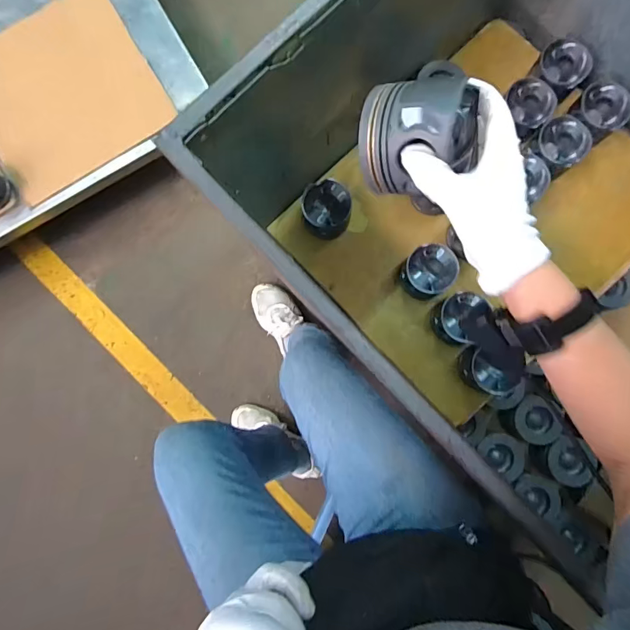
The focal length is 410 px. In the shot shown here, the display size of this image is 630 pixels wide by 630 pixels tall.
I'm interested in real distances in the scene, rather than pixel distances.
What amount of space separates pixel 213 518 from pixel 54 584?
2.950 ft

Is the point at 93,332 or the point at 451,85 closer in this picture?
the point at 451,85

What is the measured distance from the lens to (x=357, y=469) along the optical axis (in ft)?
1.688

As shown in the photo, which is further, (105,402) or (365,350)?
(105,402)

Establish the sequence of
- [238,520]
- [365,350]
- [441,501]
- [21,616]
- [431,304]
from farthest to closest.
[21,616] → [431,304] → [238,520] → [441,501] → [365,350]

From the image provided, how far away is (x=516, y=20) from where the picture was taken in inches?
31.93

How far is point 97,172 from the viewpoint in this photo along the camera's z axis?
3.082 feet

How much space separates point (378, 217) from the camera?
2.581 feet

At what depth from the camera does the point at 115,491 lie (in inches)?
46.62

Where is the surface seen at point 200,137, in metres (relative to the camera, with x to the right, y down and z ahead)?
(-0.127, -0.196, 0.458)

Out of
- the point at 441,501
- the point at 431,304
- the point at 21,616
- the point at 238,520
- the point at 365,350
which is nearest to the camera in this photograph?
the point at 365,350

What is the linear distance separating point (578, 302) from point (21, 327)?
4.261 ft

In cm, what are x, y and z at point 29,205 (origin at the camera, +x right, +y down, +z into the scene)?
(-66.3, -25.4, 96.2)

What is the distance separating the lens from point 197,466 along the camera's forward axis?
1.877ft

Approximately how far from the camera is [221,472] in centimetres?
57.6

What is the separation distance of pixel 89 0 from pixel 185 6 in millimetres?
256

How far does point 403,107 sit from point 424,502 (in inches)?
16.58

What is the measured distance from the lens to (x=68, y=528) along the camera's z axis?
111.6 centimetres

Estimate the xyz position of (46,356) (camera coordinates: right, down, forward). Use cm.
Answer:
(-75.7, 11.8, 117.0)

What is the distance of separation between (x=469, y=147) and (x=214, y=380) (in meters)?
0.870

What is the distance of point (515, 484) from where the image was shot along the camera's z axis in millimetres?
754

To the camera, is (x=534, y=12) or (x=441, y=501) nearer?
(x=441, y=501)

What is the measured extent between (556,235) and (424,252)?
32.1 centimetres
